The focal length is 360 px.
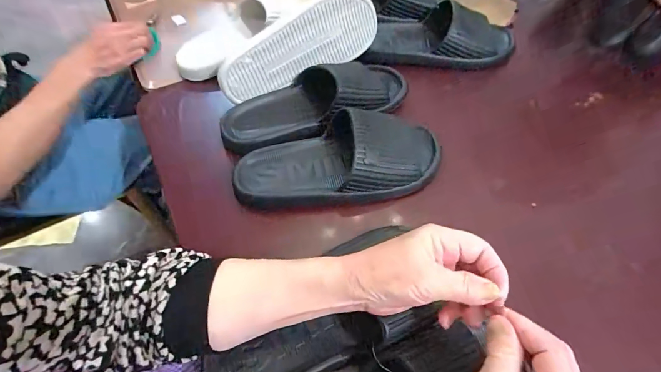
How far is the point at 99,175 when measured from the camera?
0.879 metres

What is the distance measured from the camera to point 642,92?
0.581 m

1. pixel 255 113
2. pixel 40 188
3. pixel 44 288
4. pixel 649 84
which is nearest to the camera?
pixel 44 288

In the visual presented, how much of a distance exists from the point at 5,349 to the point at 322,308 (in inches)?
8.16

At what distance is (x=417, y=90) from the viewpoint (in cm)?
60.2

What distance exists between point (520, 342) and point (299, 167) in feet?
1.010

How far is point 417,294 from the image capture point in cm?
26.1

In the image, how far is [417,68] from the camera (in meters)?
0.612

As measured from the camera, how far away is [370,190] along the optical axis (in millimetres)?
440

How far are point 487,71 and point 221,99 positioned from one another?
447mm

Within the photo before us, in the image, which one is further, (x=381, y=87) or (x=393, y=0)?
(x=393, y=0)

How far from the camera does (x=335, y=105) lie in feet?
1.627

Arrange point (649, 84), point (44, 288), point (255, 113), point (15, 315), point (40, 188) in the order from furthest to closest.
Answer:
point (40, 188) > point (649, 84) > point (255, 113) > point (44, 288) > point (15, 315)

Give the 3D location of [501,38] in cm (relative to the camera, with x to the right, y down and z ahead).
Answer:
(30.1, -26.0, 62.8)

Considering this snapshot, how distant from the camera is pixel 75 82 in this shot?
1.825 feet

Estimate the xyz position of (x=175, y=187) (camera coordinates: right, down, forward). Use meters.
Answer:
(-0.286, 0.003, 0.659)

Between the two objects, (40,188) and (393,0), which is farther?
(40,188)

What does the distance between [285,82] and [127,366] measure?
0.419 metres

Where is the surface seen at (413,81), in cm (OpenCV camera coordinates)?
(14.2, -17.8, 60.6)

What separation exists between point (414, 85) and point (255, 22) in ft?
0.982

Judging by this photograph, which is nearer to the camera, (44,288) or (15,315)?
(15,315)

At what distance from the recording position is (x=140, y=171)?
91.5cm

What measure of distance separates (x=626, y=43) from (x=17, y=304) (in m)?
0.852
